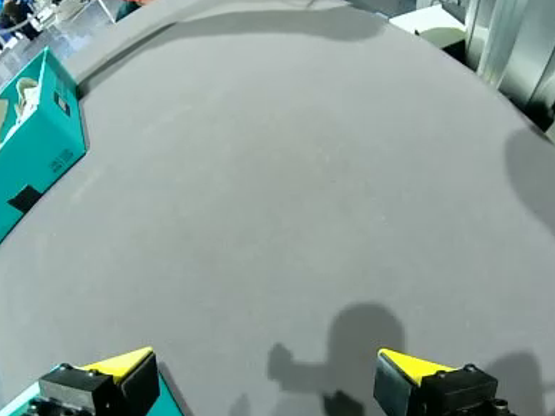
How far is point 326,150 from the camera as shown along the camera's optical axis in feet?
1.187

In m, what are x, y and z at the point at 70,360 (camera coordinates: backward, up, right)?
(-0.295, -0.193, -0.279)

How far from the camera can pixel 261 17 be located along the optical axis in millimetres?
554

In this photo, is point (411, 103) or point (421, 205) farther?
point (411, 103)

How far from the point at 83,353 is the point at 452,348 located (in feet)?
1.416

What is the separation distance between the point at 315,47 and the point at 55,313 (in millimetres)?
586

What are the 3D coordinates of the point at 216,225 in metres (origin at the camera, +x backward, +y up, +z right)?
(-0.343, -0.019, -0.070)

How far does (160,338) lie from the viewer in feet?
0.961

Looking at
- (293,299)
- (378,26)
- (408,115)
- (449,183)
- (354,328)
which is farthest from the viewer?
(378,26)

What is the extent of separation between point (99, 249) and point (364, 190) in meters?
0.350

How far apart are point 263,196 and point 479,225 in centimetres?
25.1

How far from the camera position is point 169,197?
0.374 metres

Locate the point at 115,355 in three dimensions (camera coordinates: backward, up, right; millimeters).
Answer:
(-292, -169, -196)

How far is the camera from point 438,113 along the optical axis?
362 mm

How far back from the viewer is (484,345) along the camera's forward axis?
0.228m

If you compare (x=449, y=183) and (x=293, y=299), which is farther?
(x=449, y=183)

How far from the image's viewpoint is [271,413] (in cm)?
24.0

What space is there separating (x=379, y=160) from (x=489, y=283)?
0.189 meters

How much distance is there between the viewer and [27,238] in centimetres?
41.1

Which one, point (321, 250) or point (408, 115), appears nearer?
point (321, 250)

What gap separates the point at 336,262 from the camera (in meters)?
0.298

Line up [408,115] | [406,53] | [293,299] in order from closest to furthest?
[293,299] < [408,115] < [406,53]

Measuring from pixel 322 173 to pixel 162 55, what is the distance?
469mm
